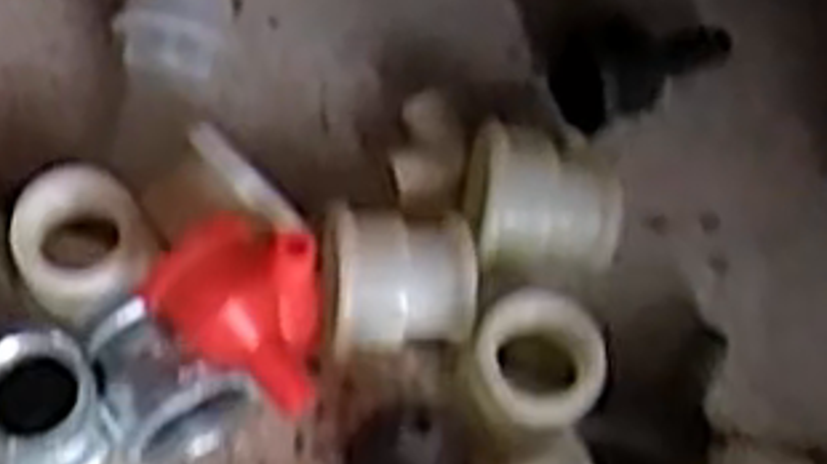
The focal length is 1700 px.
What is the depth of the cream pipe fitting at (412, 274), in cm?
47.0
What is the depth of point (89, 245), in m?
0.459
